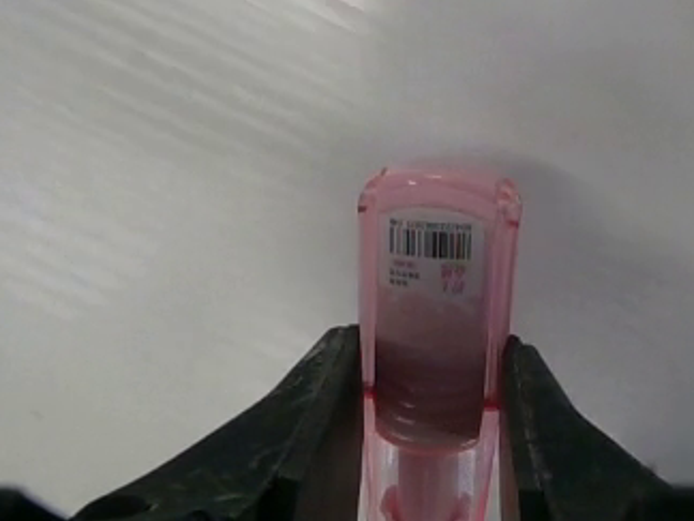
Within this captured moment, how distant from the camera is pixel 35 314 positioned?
0.668 feet

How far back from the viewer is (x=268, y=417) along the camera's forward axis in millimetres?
105

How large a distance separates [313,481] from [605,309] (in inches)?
4.52

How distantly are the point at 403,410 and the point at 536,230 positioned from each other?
0.204 feet

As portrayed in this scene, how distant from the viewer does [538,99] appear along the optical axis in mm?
176

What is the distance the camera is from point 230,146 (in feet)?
0.61

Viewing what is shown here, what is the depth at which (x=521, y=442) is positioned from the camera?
9.4 centimetres

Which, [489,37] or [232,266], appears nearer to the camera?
[489,37]

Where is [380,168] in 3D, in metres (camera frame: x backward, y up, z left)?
(-0.185, 0.020, -0.008)

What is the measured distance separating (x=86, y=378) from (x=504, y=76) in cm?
11.9

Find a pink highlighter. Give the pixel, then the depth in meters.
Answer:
(435, 279), 0.131 meters

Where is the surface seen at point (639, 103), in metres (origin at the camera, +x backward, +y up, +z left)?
(-0.174, 0.034, -0.063)

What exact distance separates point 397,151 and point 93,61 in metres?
0.07

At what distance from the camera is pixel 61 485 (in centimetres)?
21.7

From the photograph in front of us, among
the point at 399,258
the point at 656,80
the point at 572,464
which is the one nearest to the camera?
the point at 572,464

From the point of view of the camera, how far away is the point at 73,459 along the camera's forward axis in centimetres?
21.4

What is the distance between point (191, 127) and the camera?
18.7 cm

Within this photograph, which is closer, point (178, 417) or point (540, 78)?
point (540, 78)
